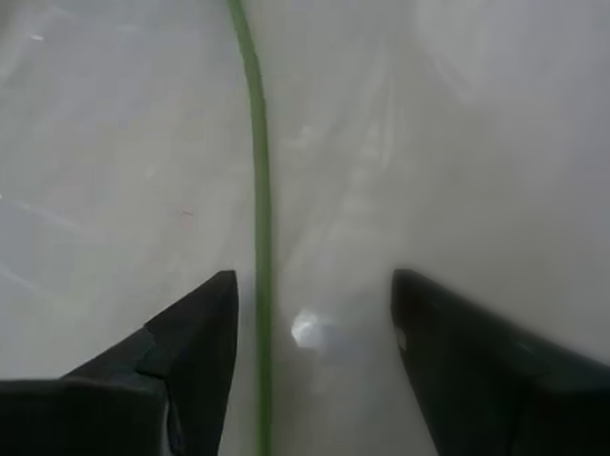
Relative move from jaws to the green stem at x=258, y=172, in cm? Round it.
1 cm left, then 2 cm up, then 3 cm forward

